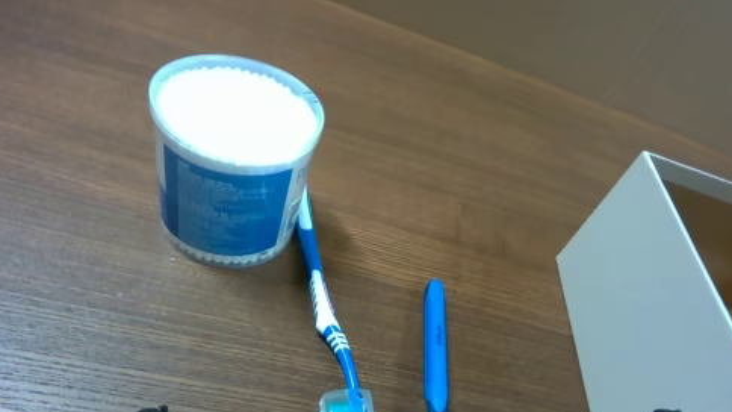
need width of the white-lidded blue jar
69 mm.

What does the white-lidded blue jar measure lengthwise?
107 mm.

